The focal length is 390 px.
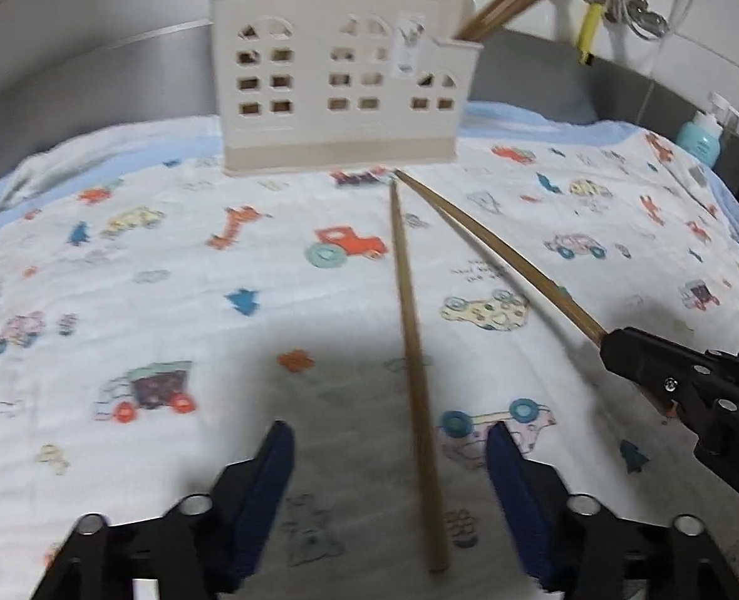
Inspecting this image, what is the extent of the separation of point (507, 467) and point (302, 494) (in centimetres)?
7.9

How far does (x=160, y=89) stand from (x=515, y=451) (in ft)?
1.263

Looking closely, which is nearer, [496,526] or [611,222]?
[496,526]

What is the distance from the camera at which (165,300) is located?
0.609ft

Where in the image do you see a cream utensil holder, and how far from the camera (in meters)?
(339, 94), 0.242 meters

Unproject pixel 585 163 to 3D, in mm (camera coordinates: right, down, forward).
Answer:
(233, -154, 357)

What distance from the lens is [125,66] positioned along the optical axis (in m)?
0.249

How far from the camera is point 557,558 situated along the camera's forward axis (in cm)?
5.6

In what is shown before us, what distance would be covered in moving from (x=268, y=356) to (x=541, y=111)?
1.586 feet

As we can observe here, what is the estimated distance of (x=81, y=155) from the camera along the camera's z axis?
0.867 ft

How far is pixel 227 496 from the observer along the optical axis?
0.240 ft

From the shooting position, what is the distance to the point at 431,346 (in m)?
0.179

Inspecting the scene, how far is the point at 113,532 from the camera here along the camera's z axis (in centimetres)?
6.0

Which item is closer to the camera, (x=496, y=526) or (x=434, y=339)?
(x=496, y=526)

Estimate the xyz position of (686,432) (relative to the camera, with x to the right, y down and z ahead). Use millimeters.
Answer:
(175, 70, 150)

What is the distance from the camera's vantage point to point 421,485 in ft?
0.440

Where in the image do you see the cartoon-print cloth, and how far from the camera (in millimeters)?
(136, 301), 184 millimeters

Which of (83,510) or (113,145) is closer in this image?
(83,510)

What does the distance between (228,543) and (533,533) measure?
0.064m

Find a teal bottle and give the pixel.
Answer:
[699, 135]
